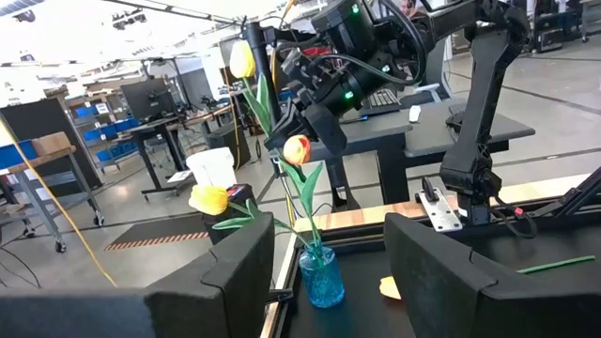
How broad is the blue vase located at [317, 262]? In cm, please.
6.3 cm
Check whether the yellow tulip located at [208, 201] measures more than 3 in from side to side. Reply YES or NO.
NO
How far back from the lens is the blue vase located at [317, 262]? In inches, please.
19.5 in
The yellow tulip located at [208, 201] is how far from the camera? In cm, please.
35.3 cm
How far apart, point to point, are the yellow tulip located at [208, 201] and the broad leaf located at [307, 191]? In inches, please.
5.2 in
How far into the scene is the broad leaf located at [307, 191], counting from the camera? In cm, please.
41.6 cm
